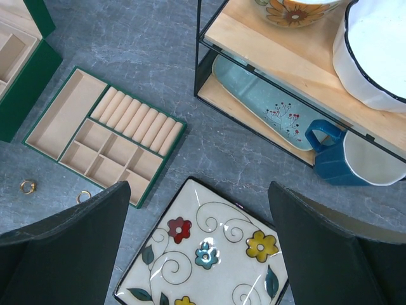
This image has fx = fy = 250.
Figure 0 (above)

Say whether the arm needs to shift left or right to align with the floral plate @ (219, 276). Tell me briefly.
The answer is right.
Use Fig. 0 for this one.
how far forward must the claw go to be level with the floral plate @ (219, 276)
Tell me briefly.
Roughly 0.7 in ahead of the tips.
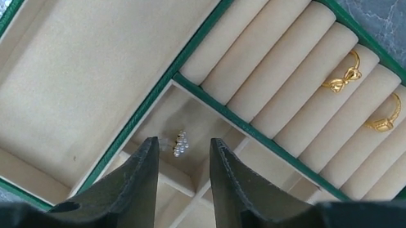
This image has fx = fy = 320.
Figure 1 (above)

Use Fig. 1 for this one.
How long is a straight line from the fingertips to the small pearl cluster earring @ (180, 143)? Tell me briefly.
That's about 0.6 in.
